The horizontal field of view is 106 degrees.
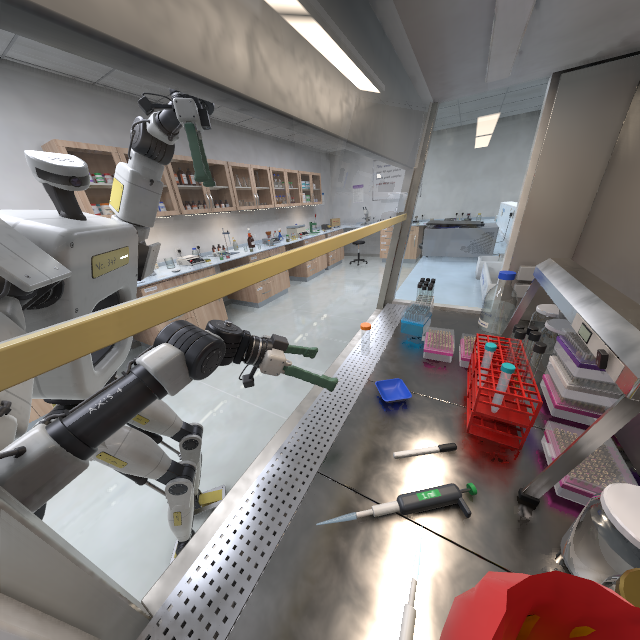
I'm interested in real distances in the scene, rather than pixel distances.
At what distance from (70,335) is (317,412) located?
21.64 inches

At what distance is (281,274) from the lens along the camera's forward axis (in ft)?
13.776

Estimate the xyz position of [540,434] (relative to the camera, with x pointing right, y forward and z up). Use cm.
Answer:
(48.6, 52.3, -25.2)

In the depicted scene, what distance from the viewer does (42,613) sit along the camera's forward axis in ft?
0.684

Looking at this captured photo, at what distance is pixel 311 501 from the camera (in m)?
0.439

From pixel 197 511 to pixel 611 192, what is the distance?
2122 millimetres

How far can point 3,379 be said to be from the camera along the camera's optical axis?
0.455 feet

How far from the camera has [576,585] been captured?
0.553ft

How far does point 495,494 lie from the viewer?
427mm

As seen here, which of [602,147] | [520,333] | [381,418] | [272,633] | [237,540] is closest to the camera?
[272,633]

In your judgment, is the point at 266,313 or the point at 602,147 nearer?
the point at 602,147

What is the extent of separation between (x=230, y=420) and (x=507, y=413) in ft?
6.019

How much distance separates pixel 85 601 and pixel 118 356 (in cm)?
76.6

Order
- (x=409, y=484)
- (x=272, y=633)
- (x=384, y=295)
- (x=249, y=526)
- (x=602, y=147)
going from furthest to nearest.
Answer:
(x=384, y=295) → (x=602, y=147) → (x=409, y=484) → (x=249, y=526) → (x=272, y=633)

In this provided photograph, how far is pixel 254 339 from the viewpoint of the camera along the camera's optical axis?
0.499m

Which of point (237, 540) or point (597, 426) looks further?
point (237, 540)

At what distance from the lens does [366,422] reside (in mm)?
587

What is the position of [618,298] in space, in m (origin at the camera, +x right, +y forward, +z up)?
(0.511, 0.407, 0.037)

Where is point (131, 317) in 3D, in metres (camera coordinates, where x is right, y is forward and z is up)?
(-0.150, 0.190, 0.002)

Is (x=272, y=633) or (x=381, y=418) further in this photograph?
(x=381, y=418)

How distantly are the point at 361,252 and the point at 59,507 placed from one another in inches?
274.66

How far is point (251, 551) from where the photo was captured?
15.01 inches

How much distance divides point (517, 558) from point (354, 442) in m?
0.295
